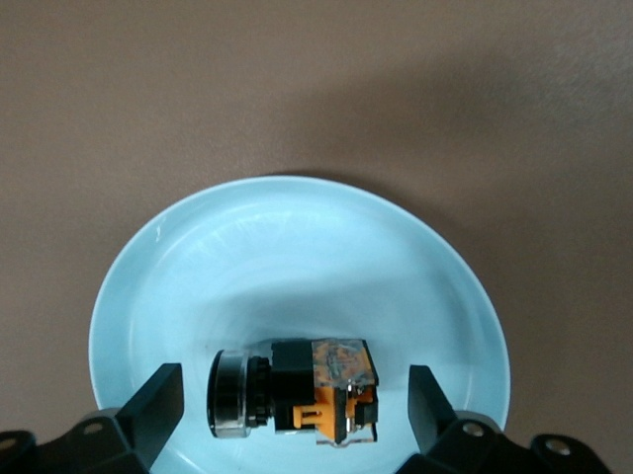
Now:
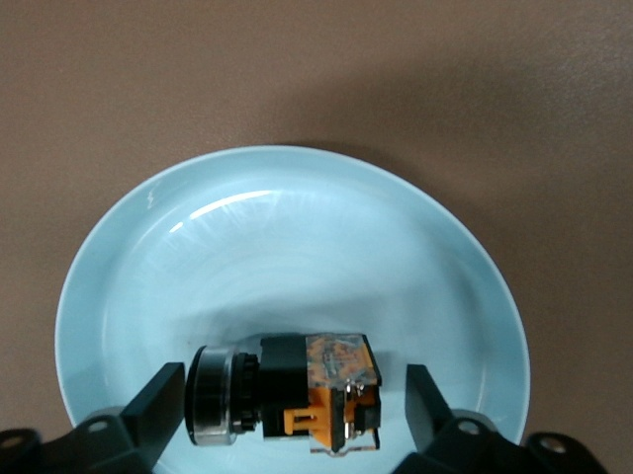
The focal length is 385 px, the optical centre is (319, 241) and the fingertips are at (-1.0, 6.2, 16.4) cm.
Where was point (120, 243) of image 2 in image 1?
[146, 259]
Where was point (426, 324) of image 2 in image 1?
[417, 325]
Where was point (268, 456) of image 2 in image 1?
[279, 448]
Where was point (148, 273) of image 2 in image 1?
[171, 285]
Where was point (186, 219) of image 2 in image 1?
[205, 237]
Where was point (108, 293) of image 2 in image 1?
[135, 304]
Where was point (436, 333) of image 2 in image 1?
[427, 335]
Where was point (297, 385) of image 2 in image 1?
[304, 384]
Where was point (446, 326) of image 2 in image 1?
[436, 329]
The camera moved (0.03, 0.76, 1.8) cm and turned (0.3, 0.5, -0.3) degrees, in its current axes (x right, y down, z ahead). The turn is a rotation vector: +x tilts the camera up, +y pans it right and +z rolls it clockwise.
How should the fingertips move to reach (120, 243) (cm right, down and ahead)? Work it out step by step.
Match in image 1: (146, 259)
Lens distortion: small
Without the rotation = (146, 259) rotated by (-0.3, -0.5, 0.3) degrees = (142, 260)
Shift in x = 142 − 120 = 22 px
Pixels from centre = 142 − 319 = -177 px
Depth = (focal length × move right − pixels from centre × move ahead) / shift = (385 × 0.03 − (-177) × 1.8) / 22 = (11.55 − (-318.6)) / 22 = 330.15 / 22 = 15.0 cm
Right of the camera = (x − centre x) × depth / focal length = (120 − 319) × 15.0 / 385 = -7.8 cm
Down from the camera = (y − centre y) × depth / focal length = (243 − 241) × 15.0 / 385 = 0.1 cm
Offset = (right, down, depth) − fingertips = (-7.8, 0.1, 15.0) − (-1.0, 6.2, 16.4) = (-6.8, -6.1, -1.4) cm
Is that point where the fingertips would close? no
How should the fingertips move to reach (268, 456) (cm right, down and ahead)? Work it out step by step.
Match in image 1: (279, 448)
Lens distortion: small
Without the rotation = (279, 448) rotated by (-0.3, -0.5, 0.3) degrees = (274, 451)
Shift in x = 274 − 268 = 6 px, too small to triangulate
Depth by eye ≈ 17.5 cm
Right of the camera = (x − centre x) × depth / focal length = (268 − 319) × 17.5 / 385 = -2.3 cm
Down from the camera = (y − centre y) × depth / focal length = (456 − 241) × 17.5 / 385 = 9.8 cm
Offset = (right, down, depth) − fingertips = (-2.3, 9.8, 17.5) − (-1.0, 6.2, 16.4) = (-1.3, 3.6, 1.1) cm
Is that point where the fingertips would close? no
